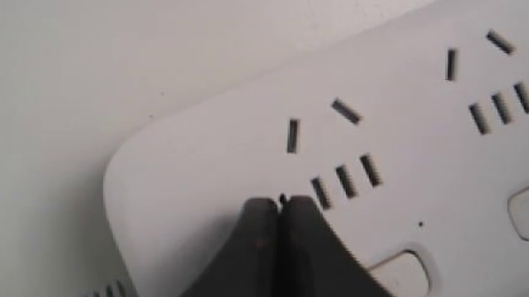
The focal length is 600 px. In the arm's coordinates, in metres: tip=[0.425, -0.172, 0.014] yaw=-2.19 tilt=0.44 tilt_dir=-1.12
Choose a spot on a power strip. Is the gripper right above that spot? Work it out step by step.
Power strip: at (472, 141)
Spot straight below the gripper: (246, 232)
Error right in the picture: about 0.049 m
Error up in the picture: about 0.025 m
Picture right, in the arm's axes = (cos(yaw), sin(yaw)) = (cos(-2.19), sin(-2.19)) = (-0.580, -0.814)
Picture up, in the arm's axes = (-sin(yaw), cos(yaw)) = (0.814, -0.580)
Move = error right * picture right + error up * picture up = 0.049 * (-0.580, -0.814) + 0.025 * (0.814, -0.580) = (-0.008, -0.054) m
Goal = tip + move = (0.425, -0.172) + (-0.008, -0.054) = (0.417, -0.226) m
Length of the move = sqrt((-0.008)^2 + (-0.054)^2) = 0.055 m
Lined up (within 0.02 m)? 0.055 >= 0.02, so no
